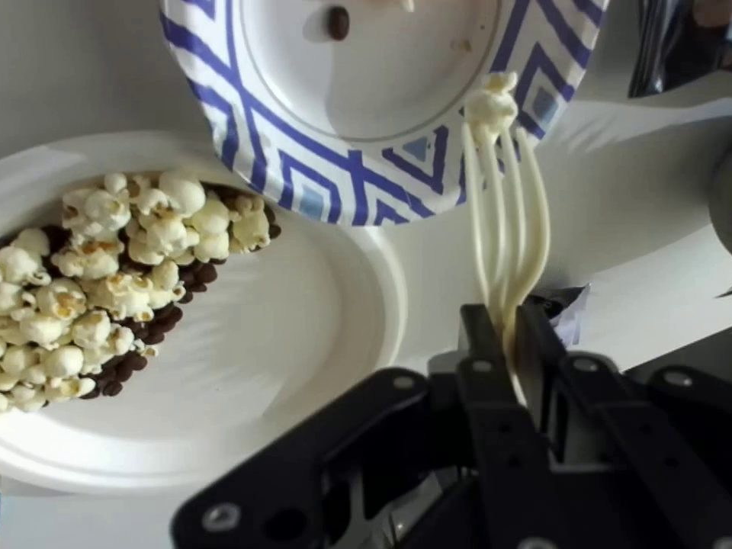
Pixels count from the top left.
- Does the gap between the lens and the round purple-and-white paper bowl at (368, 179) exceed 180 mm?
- yes
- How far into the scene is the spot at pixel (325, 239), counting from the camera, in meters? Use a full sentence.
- The range from the camera to the spot at pixel (325, 239) is 0.26 m.
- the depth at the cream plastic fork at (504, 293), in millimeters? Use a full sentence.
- The distance between the lens and the cream plastic fork at (504, 293) is 168 mm.
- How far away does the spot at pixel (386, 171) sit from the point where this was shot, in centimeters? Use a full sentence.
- In this image, the depth of the spot at pixel (386, 171) is roughly 23 cm.
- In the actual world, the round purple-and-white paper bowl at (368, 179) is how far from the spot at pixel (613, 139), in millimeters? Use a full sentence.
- The straight-line distance between the round purple-and-white paper bowl at (368, 179) and the spot at pixel (613, 139) is 140 mm.
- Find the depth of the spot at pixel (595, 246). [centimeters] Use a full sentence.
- The distance between the lens and the spot at pixel (595, 246) is 33 cm.
